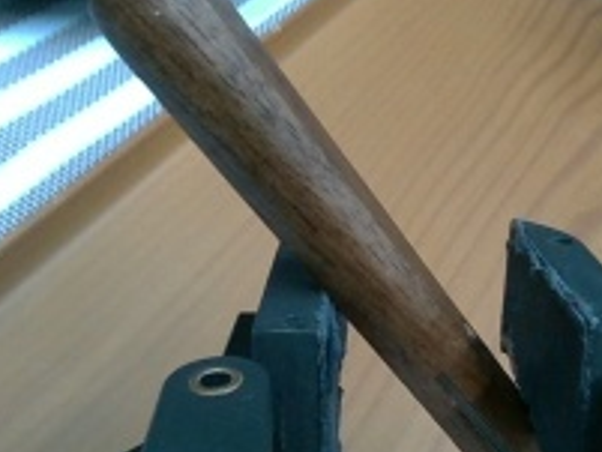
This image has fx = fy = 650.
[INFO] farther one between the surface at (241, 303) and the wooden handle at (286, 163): the surface at (241, 303)
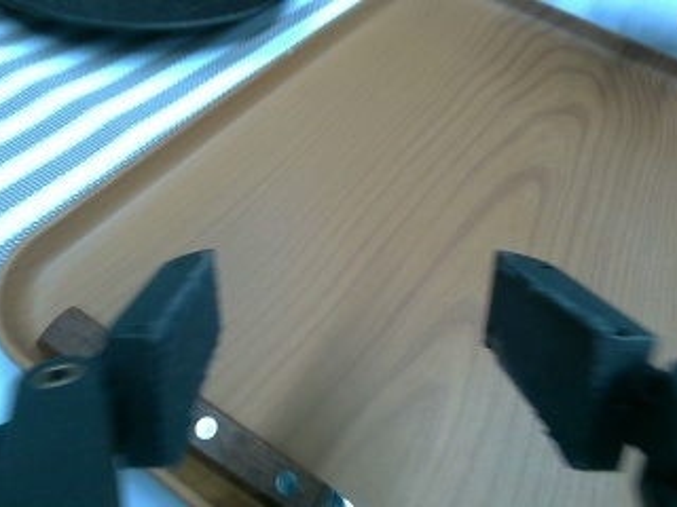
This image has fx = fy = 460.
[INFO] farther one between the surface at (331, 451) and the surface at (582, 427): the surface at (331, 451)
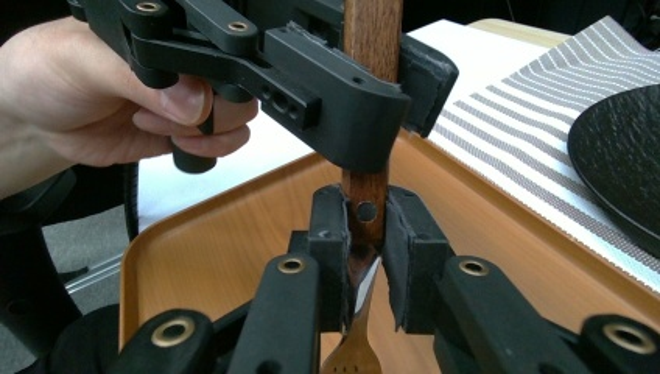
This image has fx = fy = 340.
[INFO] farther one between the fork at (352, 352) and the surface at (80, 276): the surface at (80, 276)
